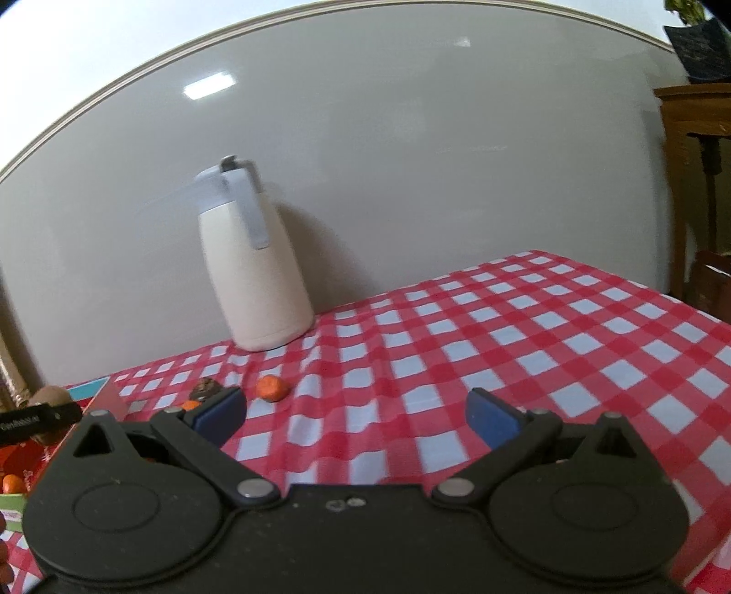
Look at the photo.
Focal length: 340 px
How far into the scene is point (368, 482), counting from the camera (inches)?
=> 7.8 in
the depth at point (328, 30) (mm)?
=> 430 mm
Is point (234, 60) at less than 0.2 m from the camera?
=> No
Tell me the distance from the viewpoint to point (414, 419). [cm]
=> 24.6 cm
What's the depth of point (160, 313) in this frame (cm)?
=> 54.5 cm
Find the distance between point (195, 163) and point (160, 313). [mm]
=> 271 mm
